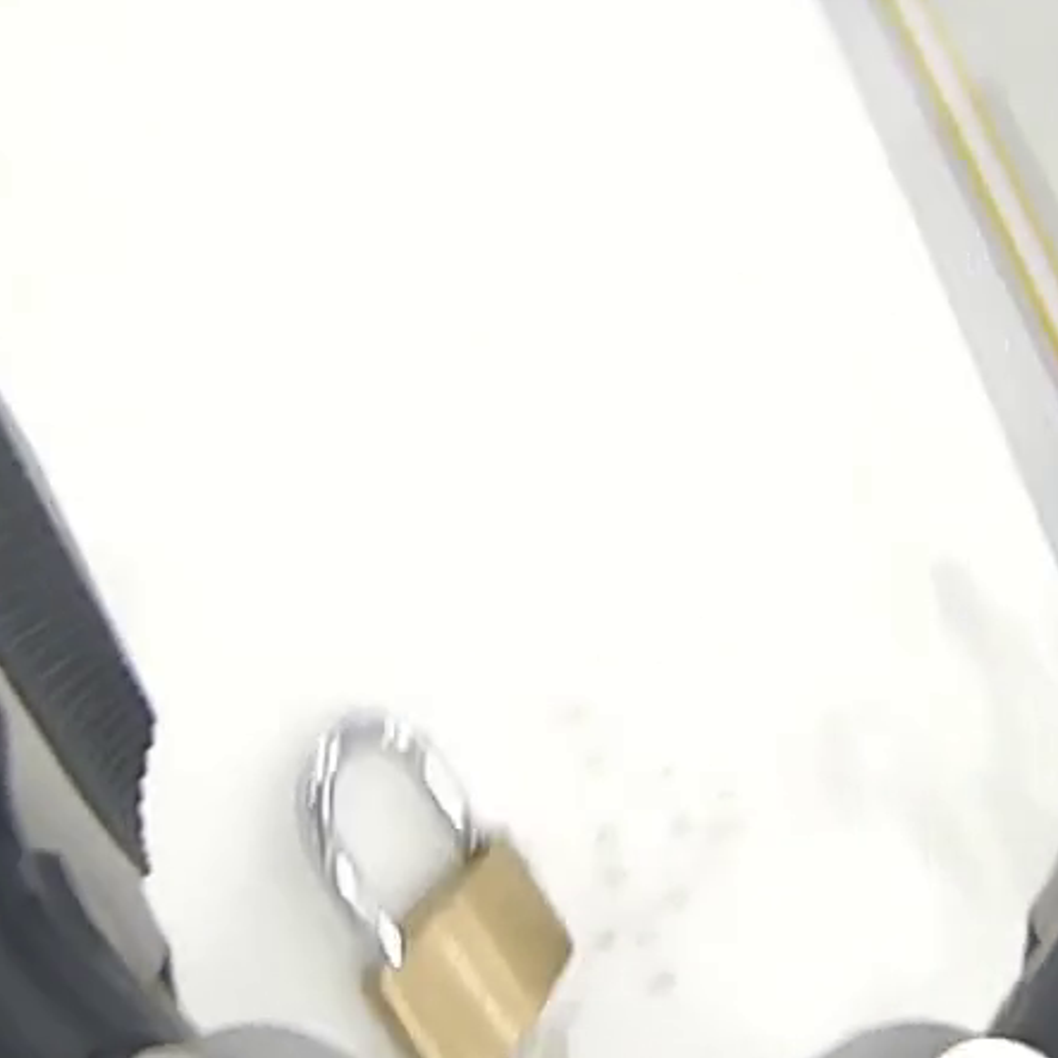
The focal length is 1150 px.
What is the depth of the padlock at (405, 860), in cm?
24.7
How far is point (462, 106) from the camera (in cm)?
34.8
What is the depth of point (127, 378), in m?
0.23
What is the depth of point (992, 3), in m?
2.94
